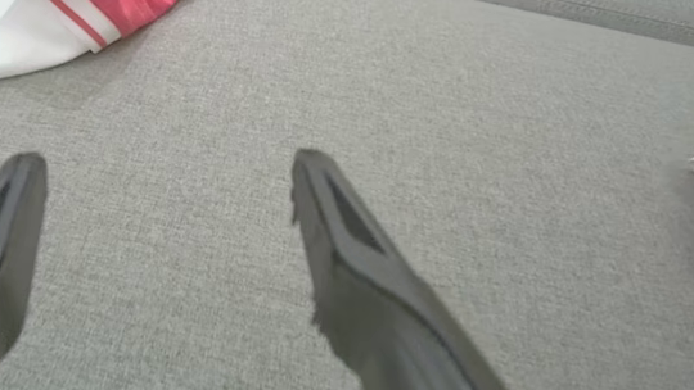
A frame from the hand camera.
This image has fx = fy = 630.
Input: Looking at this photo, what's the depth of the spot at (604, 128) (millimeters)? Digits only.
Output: 358
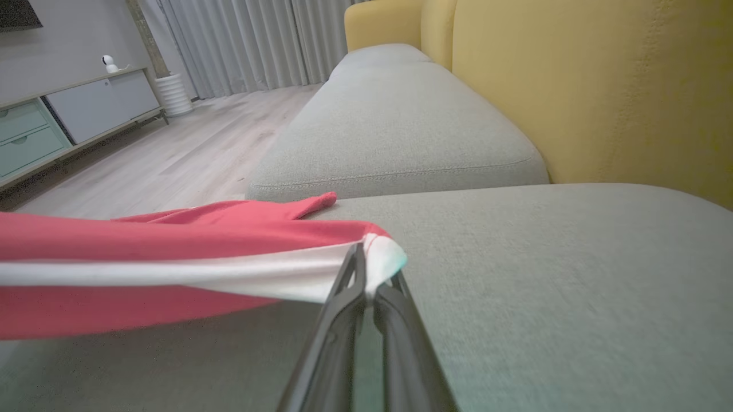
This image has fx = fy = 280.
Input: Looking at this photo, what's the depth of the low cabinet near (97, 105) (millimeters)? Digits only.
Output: 1936
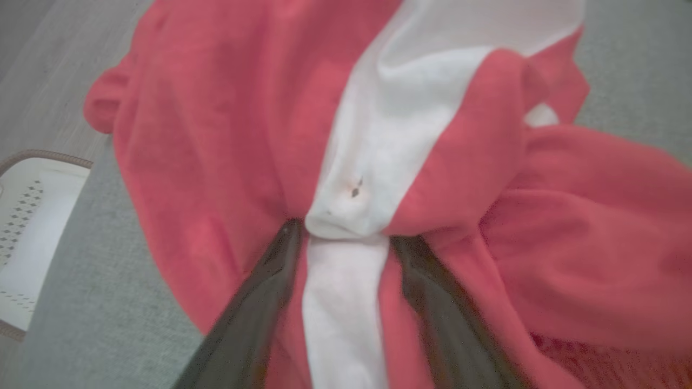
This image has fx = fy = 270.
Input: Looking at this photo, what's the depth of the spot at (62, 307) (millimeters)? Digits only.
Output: 138
